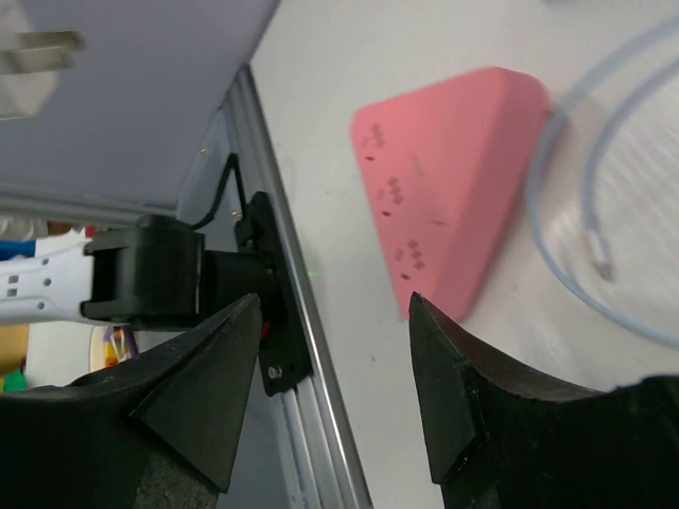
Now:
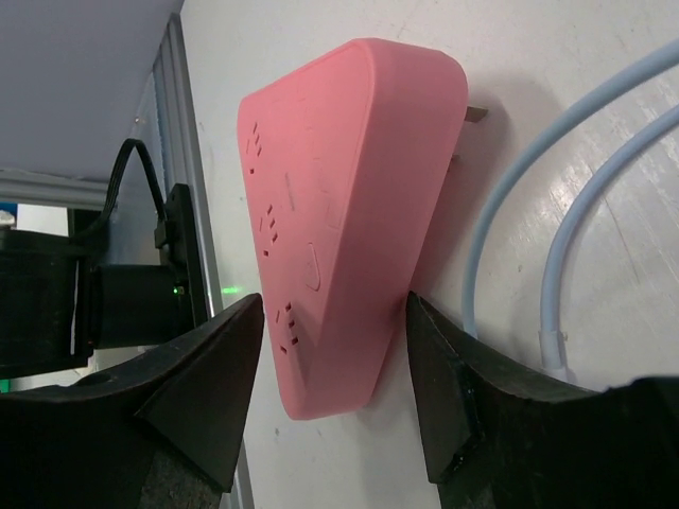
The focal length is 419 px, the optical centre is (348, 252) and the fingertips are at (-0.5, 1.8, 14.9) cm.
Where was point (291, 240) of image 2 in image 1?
[418, 197]
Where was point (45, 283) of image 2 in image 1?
[180, 253]
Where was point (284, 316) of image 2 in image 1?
[408, 252]
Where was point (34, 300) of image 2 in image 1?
[173, 265]
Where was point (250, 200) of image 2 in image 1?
[367, 180]
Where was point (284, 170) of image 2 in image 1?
[410, 152]
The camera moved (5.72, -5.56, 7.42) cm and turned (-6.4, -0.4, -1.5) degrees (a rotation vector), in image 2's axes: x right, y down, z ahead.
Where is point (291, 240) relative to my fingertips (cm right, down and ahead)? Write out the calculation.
In image 1: (418, 197)
Lens distortion: small
Without the rotation = (418, 197) rotated by (6.4, 0.4, 1.5) degrees = (425, 150)
Shift in x = 425 − 291 = 134 px
Pixels from centre = 425 − 348 = 77 px
Depth = (focal length × move right − pixels from centre × move ahead) ÷ shift = (419 × 5.72 − 77 × 7.42) ÷ 134 = (2396.68 − 571.34) ÷ 134 = 1825.34 ÷ 134 = 13.6 cm
Right of the camera = (x − centre x) × depth ÷ focal length = (291 − 348) × 13.6 ÷ 419 = -1.9 cm
Down from the camera = (y − centre y) × depth ÷ focal length = (240 − 252) × 13.6 ÷ 419 = -0.4 cm
Offset = (right, down, depth) − fingertips = (-1.9, -0.4, 13.6) − (-0.5, 1.8, 14.9) = (-1.4, -2.2, -1.3) cm
Between the fingers? no
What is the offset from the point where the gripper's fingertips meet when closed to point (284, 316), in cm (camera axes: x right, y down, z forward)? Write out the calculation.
In image 1: (408, 252)
Lens distortion: small
Without the rotation = (408, 252) rotated by (6.4, 0.4, 1.5) degrees = (412, 207)
Shift in x = 412 − 284 = 128 px
Pixels from centre = 412 − 348 = 64 px
Depth = (focal length × move right − pixels from centre × move ahead) ÷ shift = (419 × 5.72 − 64 × 7.42) ÷ 128 = (2396.68 − 474.88) ÷ 128 = 1921.8 ÷ 128 = 15.0 cm
Right of the camera = (x − centre x) × depth ÷ focal length = (284 − 348) × 15.0 ÷ 419 = -2.3 cm
Down from the camera = (y − centre y) × depth ÷ focal length = (316 − 252) × 15.0 ÷ 419 = 2.3 cm
Offset = (right, down, depth) − fingertips = (-2.3, 2.3, 15.0) − (-0.5, 1.8, 14.9) = (-1.8, 0.5, 0.1) cm
Between the fingers? yes
